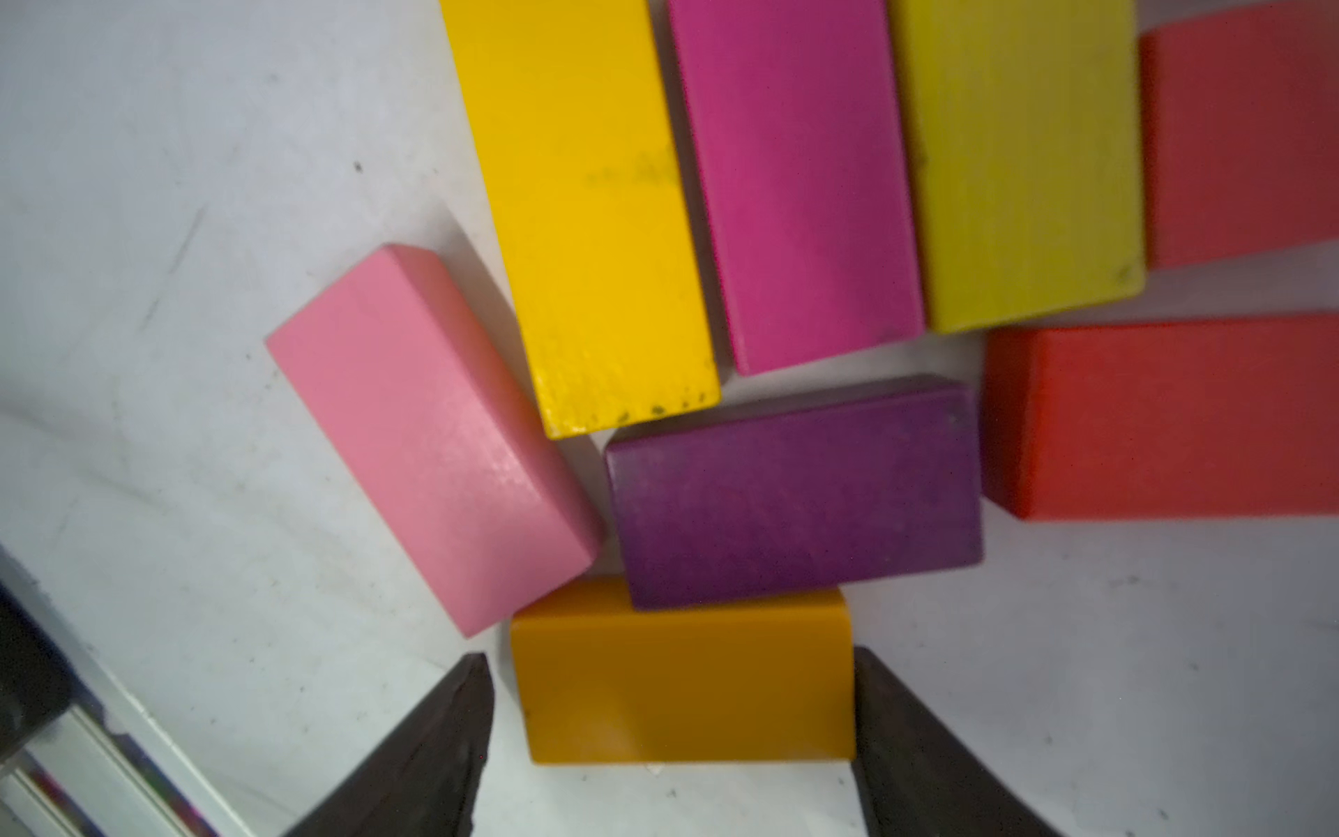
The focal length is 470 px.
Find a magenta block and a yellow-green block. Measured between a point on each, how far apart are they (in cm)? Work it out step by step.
Magenta block: pixel (797, 181), depth ≈ 6.8 cm
Yellow-green block: pixel (1029, 160), depth ≈ 6.5 cm
Gap in the image plane ≈ 3.2 cm
Depth gap = 6.8 − 6.5 = 0.3 cm
Straight-line distance = √(gap in the image plane² + depth gap²) = √(3.2² + 0.3²) = 3.2 cm
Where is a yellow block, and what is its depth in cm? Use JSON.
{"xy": [586, 217], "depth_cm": 7.2}
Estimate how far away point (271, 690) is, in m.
0.11
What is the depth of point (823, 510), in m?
0.08
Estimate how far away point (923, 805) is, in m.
0.07
